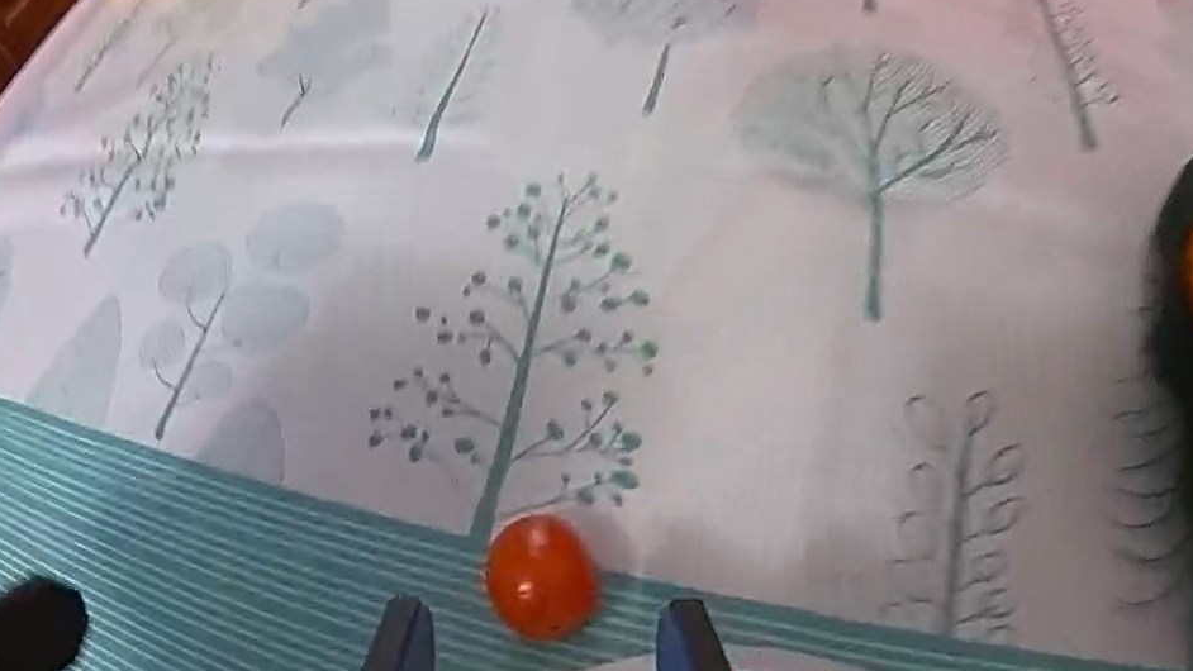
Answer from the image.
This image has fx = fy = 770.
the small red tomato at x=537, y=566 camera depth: 7.0 inches.
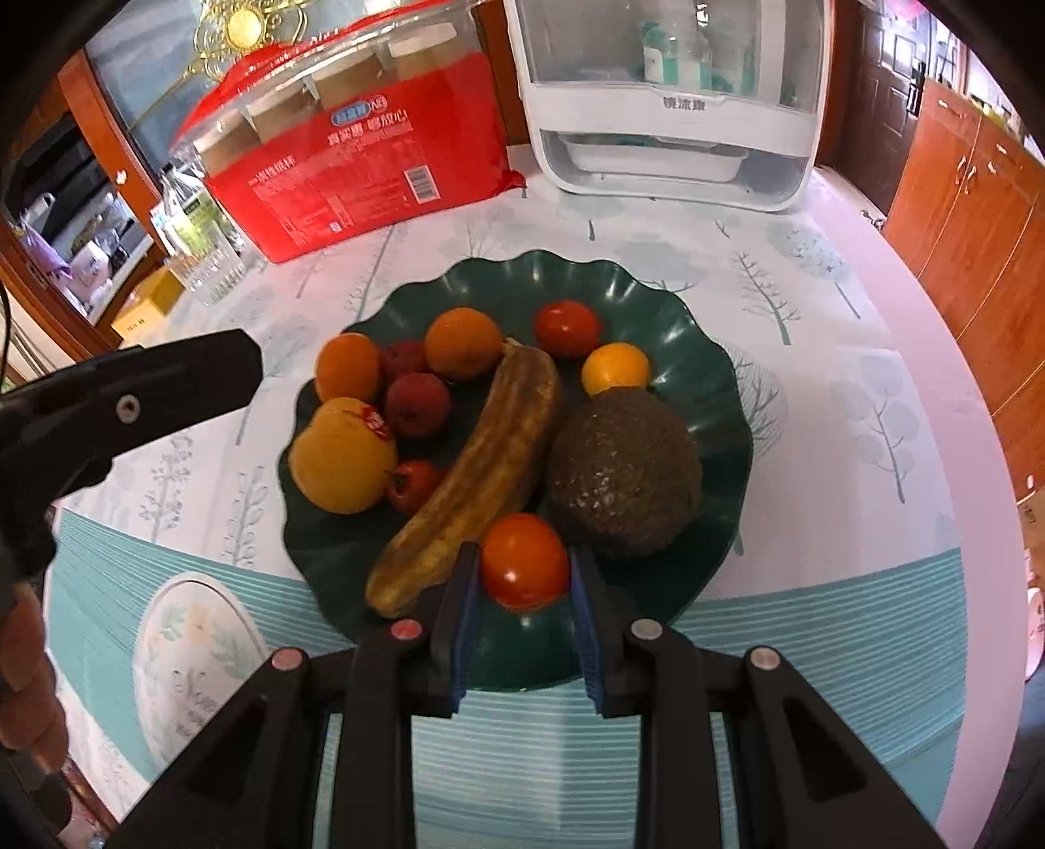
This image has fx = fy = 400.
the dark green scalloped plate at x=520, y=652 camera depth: 5.5 inches.
